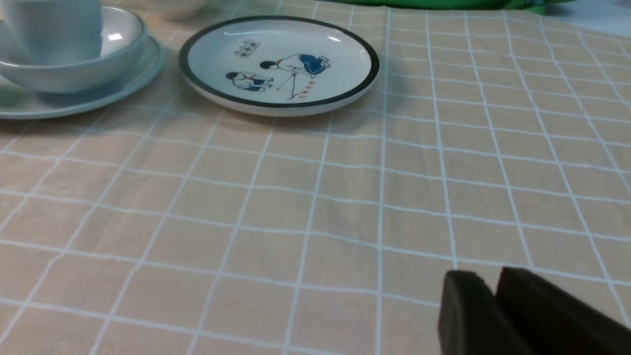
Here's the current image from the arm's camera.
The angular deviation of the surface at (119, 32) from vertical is 36 deg.
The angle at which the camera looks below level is 42 deg.
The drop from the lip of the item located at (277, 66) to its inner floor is 1.8cm.
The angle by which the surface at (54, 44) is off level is 86 deg.
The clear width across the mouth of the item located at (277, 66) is 18.0cm.
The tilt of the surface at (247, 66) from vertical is 89 deg.
